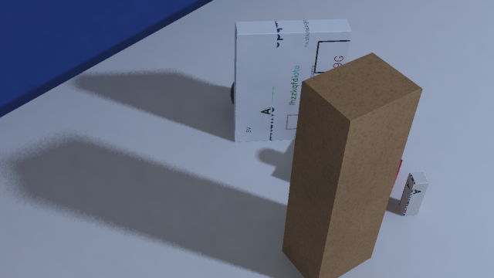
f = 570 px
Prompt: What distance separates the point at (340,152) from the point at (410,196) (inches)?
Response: 9

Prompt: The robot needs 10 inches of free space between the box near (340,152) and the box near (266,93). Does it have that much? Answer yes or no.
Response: no

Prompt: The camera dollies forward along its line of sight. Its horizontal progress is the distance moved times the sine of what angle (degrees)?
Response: 46

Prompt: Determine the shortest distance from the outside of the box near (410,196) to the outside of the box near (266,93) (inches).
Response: 5

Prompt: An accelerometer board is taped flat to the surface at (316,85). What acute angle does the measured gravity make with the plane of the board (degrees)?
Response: 89

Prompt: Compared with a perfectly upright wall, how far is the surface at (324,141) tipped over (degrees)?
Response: 0

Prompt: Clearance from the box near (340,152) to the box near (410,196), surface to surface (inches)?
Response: 3

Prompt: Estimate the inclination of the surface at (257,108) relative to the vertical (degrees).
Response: 0

